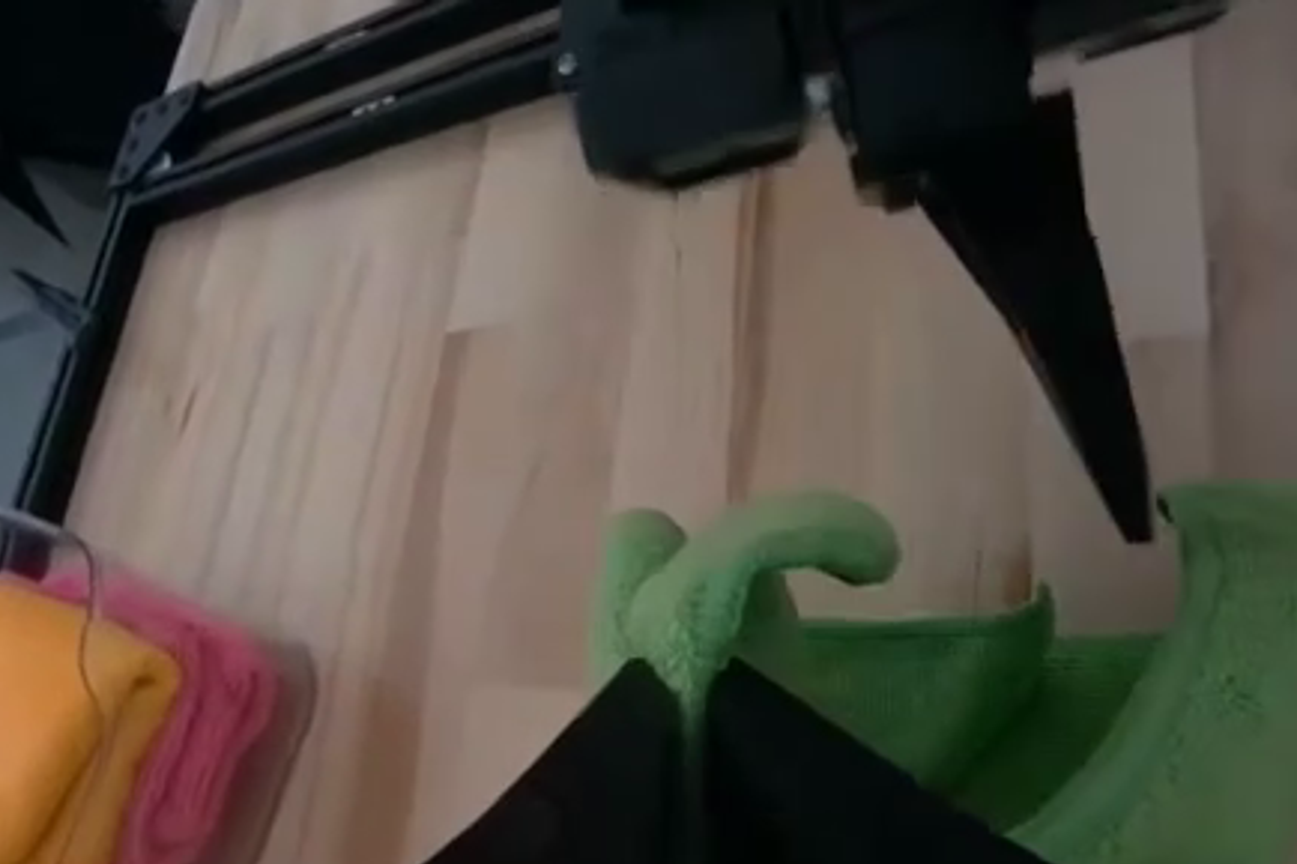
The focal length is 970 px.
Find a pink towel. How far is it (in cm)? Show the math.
Pixel: (231, 683)
Endpoints: (187, 605), (199, 856)
Size in pixels = sqrt((199 - 187)**2 + (856 - 605)**2) = 251 px
Physical size ~ 9.2 cm
Distance = focal length * physical size / size in pixels = 970 * 9.2 / 251 = 35.6 cm
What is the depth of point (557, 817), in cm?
6.9
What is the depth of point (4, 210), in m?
2.589
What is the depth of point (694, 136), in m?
0.140
